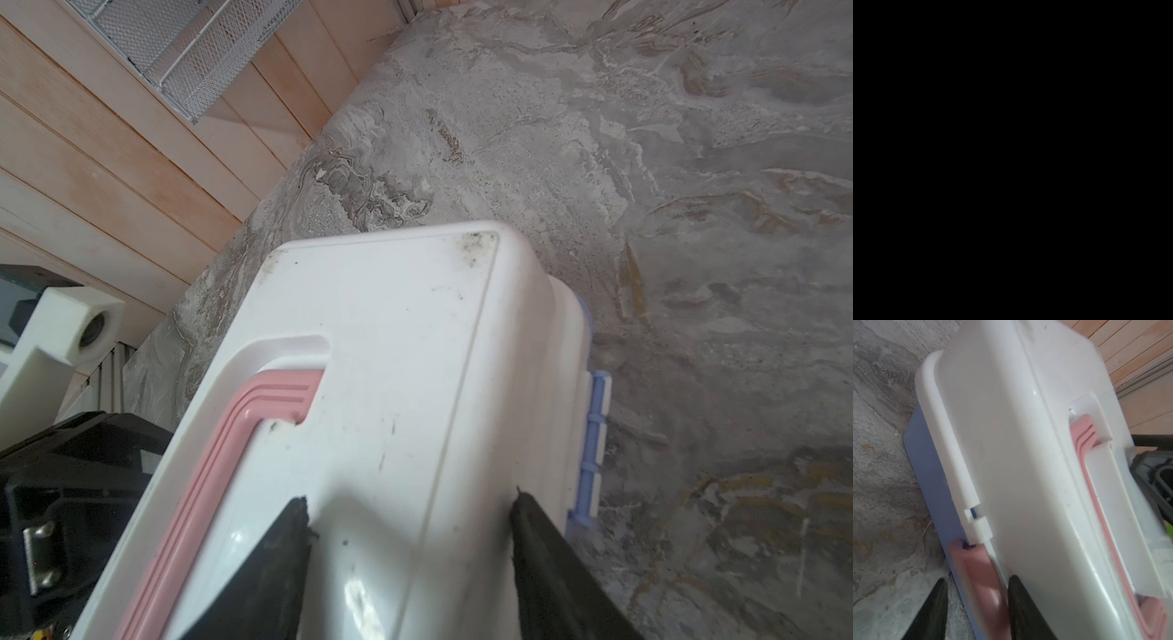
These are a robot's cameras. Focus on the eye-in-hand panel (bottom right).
Less than 20 centimeters between the lens and the spot at (898, 498)? Write 1 for yes and 0 for no.
1

For this image, determine the depth of the pink latch at pixel (981, 585).
9.0 centimeters.

What's the depth of the spot at (944, 455) in this frame?
I'd estimate 9.5 centimeters.

What's the distance between the spot at (1063, 520) and the pink latch at pixel (981, 585)?
approx 5.3 centimeters

Let me check the distance from the spot at (1108, 594) to the spot at (944, 455).
Roughly 9.5 centimeters in a straight line.

Depth of the spot at (1115, 490) from the viewer?
That's 12.4 centimeters.

Can you tell how far the spot at (1063, 520) is from the camera?
Approximately 7.6 centimeters.

